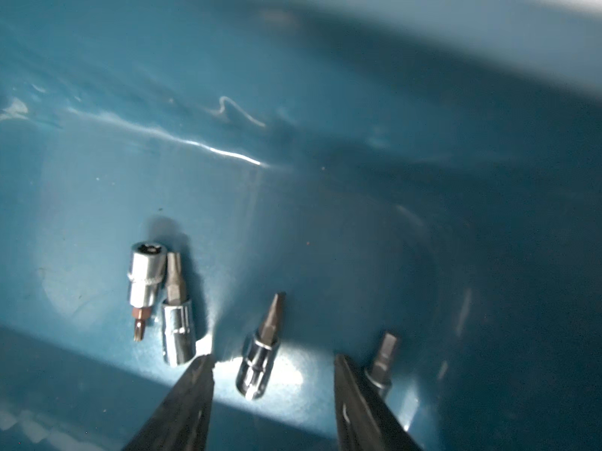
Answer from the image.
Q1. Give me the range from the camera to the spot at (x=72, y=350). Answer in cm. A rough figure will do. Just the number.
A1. 10

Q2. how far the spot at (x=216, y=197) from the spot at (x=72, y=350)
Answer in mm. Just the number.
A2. 90

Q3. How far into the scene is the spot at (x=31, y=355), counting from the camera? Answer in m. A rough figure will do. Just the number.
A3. 0.10

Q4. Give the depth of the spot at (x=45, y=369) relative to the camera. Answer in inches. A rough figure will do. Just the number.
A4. 4

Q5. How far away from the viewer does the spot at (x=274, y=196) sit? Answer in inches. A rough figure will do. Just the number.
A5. 4

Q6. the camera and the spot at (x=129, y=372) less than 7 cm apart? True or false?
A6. False.

